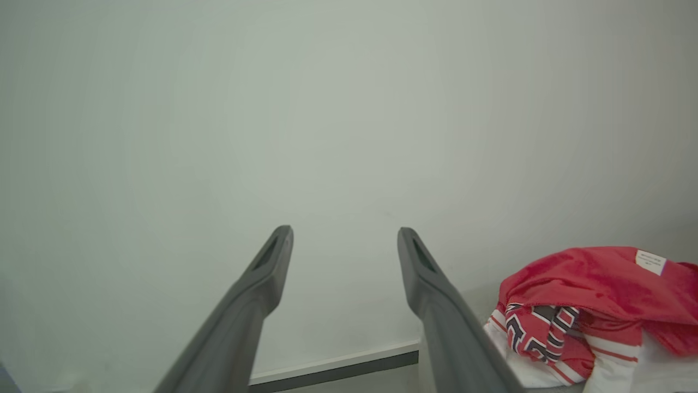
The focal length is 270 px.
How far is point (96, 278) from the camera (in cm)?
67.4
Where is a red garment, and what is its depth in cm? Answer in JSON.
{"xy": [607, 299], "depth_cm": 23.1}
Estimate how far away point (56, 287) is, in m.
0.682
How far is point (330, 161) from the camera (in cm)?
60.0
